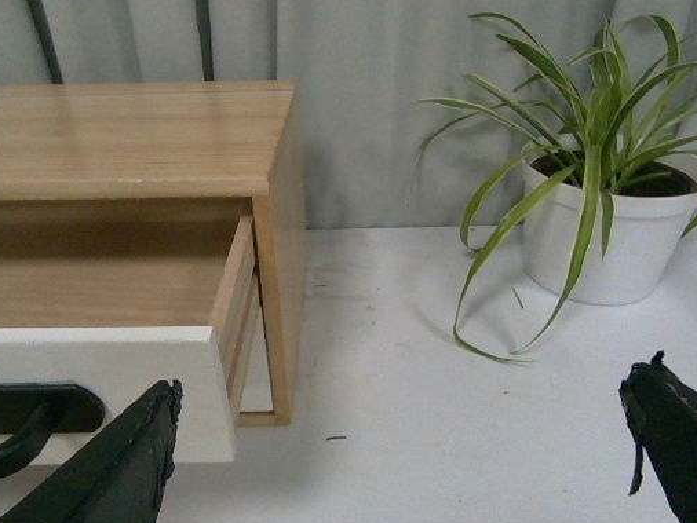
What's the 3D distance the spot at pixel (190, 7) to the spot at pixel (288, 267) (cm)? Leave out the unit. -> 31.5
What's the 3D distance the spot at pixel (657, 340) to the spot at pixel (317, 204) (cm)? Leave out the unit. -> 41.8
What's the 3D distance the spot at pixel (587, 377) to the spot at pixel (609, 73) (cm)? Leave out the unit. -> 28.7
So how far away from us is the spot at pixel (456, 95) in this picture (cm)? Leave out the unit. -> 63.0
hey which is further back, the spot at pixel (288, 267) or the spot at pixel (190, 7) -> spot at pixel (190, 7)
